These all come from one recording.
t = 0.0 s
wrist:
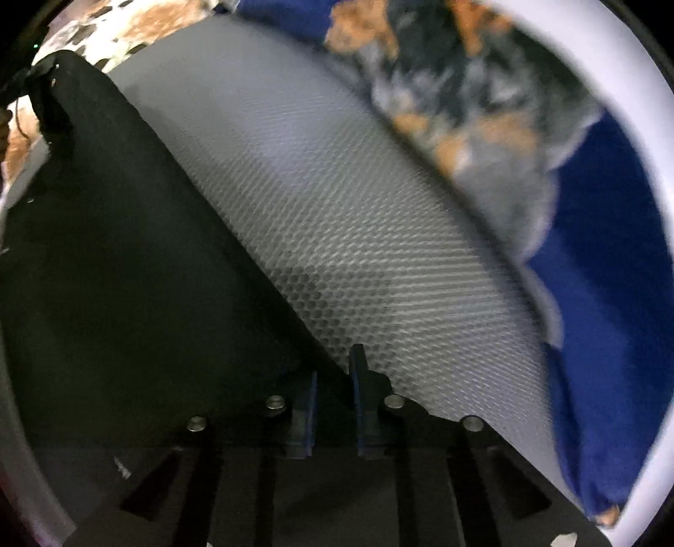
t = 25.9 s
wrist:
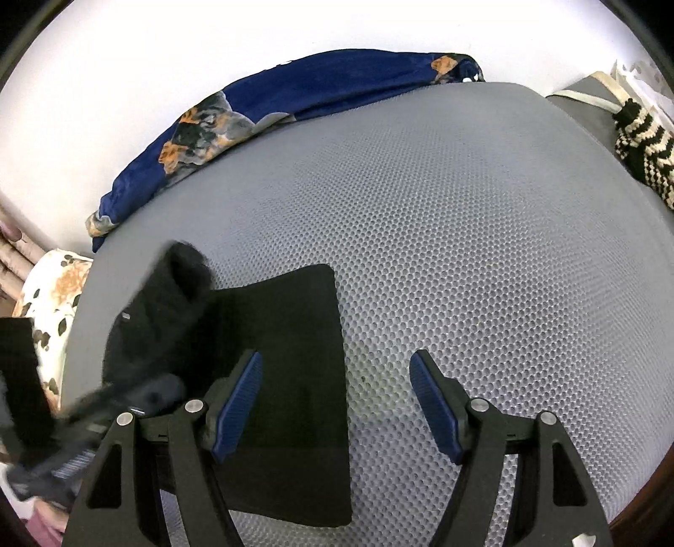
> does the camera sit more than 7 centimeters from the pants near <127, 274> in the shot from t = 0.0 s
yes
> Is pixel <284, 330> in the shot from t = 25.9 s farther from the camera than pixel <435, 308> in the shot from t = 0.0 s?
yes
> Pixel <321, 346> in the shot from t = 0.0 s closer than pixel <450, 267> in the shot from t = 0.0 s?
yes
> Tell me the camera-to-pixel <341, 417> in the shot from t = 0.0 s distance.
~10.8 centimeters
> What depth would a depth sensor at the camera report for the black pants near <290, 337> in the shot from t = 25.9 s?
~19.9 centimeters
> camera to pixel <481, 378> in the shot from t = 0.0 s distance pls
~13.5 centimeters
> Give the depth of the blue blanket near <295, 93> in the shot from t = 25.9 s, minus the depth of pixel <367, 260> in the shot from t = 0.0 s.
19.8 centimeters
